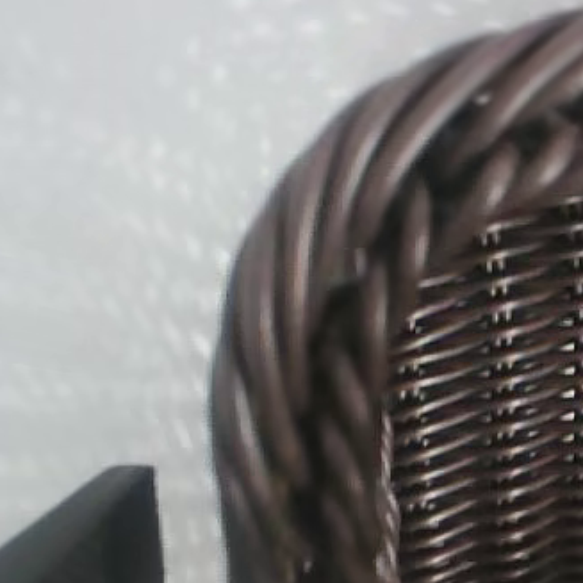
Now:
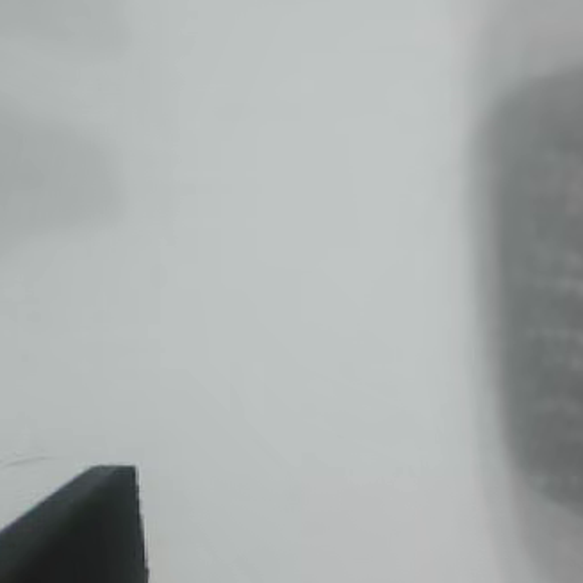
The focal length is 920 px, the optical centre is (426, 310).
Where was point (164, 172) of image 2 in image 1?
out of view
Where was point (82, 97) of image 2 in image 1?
out of view
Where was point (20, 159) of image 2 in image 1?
out of view
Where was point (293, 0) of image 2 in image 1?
out of view
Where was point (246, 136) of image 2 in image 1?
out of view
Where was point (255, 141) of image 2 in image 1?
out of view
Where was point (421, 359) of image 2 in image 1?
out of view
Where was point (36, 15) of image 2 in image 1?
out of view
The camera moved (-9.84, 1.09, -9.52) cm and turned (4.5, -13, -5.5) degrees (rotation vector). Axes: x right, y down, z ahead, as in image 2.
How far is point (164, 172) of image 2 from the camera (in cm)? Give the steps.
In image 1: out of view, so can't triangulate
Depth by eye ≈ 28.3 cm
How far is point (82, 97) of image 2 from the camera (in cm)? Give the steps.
In image 1: out of view, so can't triangulate
Depth by eye ≈ 27.7 cm
